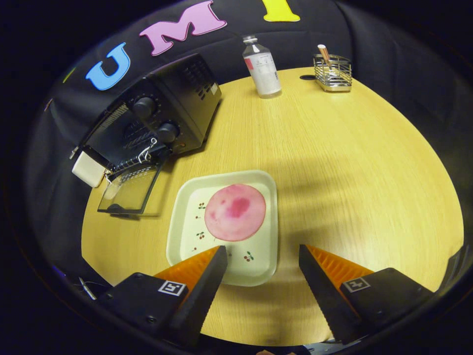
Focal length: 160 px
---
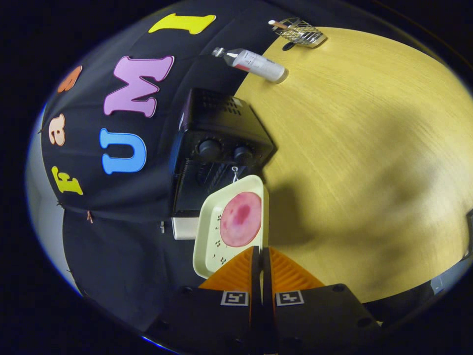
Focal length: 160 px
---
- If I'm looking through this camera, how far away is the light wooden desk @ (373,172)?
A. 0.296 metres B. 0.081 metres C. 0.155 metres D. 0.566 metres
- C
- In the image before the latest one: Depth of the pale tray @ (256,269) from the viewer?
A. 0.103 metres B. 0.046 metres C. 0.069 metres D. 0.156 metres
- D
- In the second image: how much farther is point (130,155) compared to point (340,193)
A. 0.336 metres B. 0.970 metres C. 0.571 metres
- C
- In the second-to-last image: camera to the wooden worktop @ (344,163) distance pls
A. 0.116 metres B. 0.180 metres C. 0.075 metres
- B
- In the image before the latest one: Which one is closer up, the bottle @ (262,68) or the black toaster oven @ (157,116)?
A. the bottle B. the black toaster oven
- B
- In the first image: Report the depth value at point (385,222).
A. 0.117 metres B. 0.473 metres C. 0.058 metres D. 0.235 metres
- A
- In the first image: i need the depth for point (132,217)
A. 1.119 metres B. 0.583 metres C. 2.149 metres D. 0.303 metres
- D
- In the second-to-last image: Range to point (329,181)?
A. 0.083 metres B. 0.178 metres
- B
